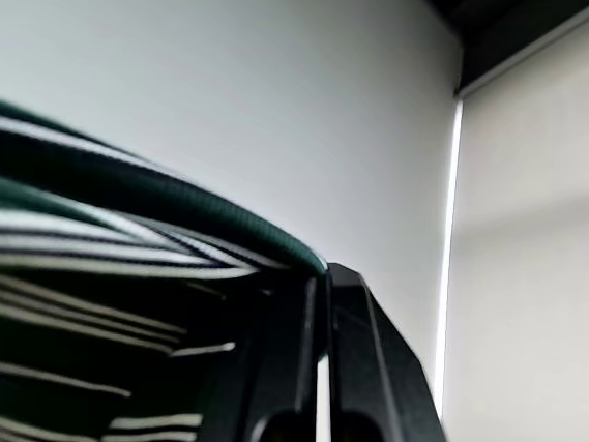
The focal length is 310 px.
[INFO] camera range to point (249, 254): 8.3 cm
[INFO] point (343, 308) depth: 6.9 cm
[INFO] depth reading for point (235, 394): 5.7 cm
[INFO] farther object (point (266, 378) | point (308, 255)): point (308, 255)
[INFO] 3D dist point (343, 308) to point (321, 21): 104.6 cm
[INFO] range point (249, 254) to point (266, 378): 3.3 cm
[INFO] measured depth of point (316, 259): 8.3 cm
